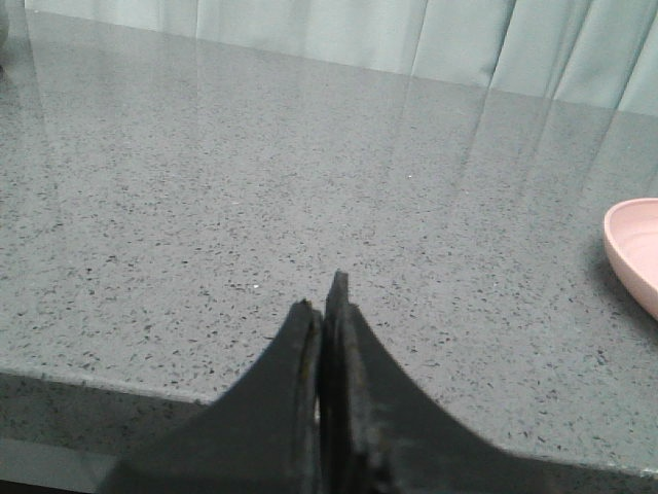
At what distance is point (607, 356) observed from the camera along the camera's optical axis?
23.6 centimetres

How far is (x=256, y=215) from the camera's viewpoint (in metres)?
0.305

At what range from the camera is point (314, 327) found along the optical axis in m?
0.112

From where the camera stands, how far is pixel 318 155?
1.339 ft

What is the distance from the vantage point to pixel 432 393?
19.9cm

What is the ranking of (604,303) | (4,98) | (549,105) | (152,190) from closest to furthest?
(604,303) → (152,190) → (4,98) → (549,105)

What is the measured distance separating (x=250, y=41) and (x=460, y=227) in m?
0.546

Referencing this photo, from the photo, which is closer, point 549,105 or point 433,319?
point 433,319

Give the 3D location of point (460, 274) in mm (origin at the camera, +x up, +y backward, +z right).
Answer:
(-28, -281, 72)

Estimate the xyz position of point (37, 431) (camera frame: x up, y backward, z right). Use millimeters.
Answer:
(-77, -188, -108)

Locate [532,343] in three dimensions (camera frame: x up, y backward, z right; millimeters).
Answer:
(-55, -236, 94)

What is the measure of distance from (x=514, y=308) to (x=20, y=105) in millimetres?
397

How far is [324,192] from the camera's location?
13.68 inches

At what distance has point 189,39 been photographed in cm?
74.4

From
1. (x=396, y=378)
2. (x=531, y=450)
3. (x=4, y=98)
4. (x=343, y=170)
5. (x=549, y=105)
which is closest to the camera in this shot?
(x=396, y=378)

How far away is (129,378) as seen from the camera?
0.185 meters

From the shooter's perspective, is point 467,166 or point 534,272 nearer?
point 534,272

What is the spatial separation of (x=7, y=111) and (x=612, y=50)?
0.756m

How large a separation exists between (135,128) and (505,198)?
0.294 m

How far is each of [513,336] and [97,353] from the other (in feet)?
0.593

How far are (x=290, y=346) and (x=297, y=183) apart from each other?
0.263 meters

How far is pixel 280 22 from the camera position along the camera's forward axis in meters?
0.743
